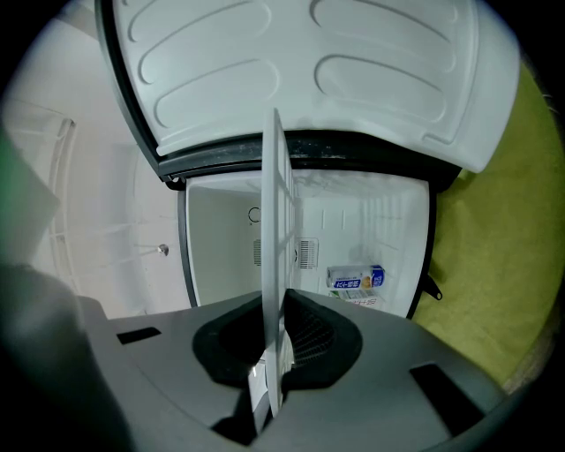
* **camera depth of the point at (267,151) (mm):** 75
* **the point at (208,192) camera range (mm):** 243
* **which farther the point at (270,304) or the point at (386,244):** point at (386,244)
